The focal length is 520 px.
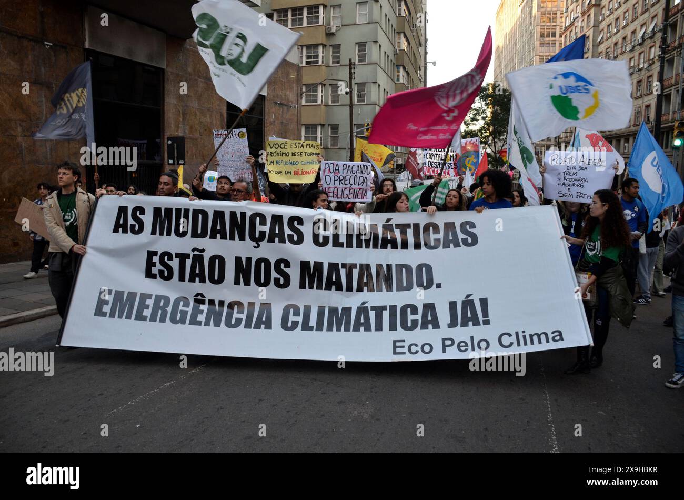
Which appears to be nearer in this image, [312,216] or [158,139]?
[312,216]

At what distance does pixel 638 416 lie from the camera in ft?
13.4

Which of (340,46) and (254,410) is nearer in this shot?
(254,410)

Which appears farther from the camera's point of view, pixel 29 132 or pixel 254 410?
pixel 29 132

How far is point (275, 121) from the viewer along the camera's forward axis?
22484 millimetres

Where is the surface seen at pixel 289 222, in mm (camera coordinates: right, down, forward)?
(-547, -280, 5379)

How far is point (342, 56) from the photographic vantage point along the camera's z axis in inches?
1569

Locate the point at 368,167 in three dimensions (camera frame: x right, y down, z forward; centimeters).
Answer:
(48, -152, 962)

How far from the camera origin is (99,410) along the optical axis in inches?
159

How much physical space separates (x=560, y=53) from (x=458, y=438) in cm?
568

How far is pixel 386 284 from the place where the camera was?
5.16 metres

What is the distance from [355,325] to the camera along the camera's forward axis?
196 inches

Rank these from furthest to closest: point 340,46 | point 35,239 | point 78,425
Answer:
point 340,46
point 35,239
point 78,425

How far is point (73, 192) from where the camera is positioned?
5715 mm

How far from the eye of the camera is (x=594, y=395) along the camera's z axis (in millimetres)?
4520

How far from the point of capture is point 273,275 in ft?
17.3

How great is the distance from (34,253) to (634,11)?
63261 mm

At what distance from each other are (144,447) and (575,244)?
14.1 feet

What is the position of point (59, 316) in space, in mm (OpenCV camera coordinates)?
(-4012, 944, 7383)

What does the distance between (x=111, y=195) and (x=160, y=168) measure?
1094 centimetres

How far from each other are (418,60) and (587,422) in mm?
65521

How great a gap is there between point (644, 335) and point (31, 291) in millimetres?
9236

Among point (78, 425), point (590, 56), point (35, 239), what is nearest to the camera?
point (78, 425)
